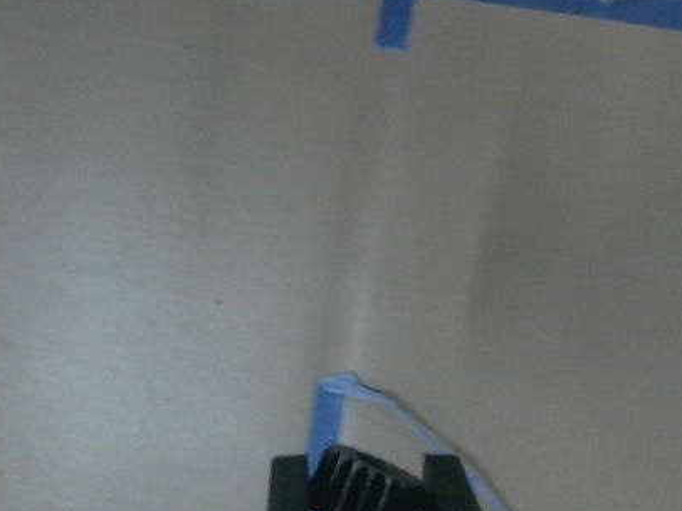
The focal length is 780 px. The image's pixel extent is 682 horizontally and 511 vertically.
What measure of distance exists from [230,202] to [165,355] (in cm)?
5.4

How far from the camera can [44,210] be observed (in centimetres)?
24.9

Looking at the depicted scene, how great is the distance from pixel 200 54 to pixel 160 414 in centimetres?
11.6

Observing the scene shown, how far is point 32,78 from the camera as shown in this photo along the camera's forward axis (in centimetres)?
24.4

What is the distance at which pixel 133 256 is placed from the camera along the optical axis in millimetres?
249

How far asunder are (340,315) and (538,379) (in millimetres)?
63

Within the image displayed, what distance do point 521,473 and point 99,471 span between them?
13.6 cm

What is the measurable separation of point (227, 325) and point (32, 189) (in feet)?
0.25

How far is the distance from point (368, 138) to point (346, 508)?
12.0 cm

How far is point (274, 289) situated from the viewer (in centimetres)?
24.6

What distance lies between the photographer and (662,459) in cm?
24.2

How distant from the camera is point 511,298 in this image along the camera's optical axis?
240 millimetres

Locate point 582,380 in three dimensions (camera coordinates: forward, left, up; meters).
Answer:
(0.241, -0.073, -0.038)

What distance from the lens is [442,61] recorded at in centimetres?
23.2

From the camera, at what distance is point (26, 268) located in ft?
0.83

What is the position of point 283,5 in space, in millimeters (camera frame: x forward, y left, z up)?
(234, 18, 76)

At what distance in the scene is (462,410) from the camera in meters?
0.24

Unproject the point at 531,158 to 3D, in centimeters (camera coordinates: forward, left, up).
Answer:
(23.4, -5.7, 2.9)
